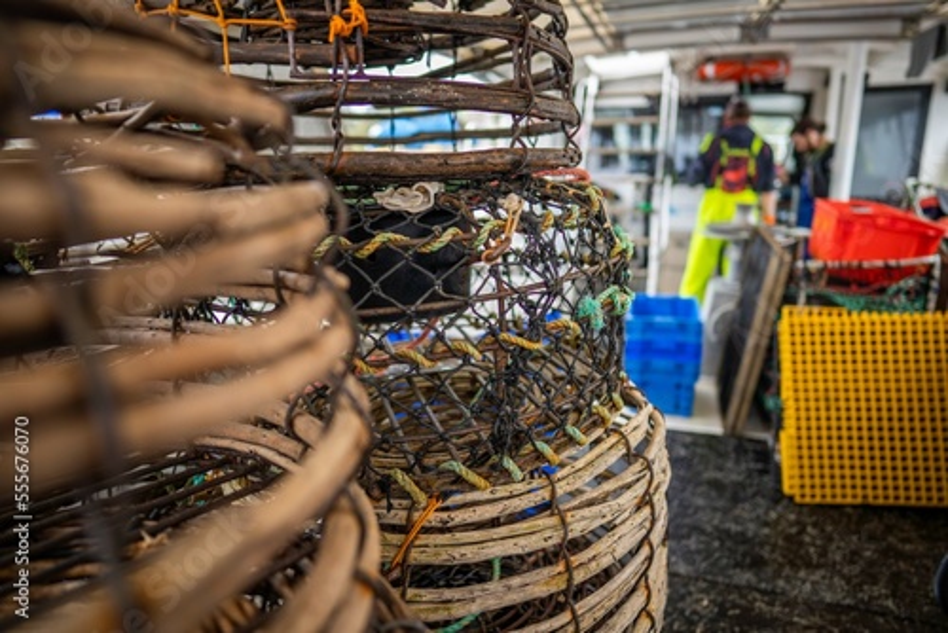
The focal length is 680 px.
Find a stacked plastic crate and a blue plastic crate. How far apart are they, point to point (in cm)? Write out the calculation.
Stacked plastic crate: pixel (664, 349), depth: about 394.9 cm
Blue plastic crate: pixel (664, 319), depth: about 392.8 cm
Offset across the image: about 17.5 cm
Depth offset = 394.9 - 392.8 = 2.1 cm
Distance = sqrt(offset across the image^2 + depth offset^2) = sqrt(17.5^2 + 2.1^2) = 17.6 cm
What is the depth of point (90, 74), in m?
0.931
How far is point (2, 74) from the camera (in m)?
0.912
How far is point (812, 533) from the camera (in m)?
2.986
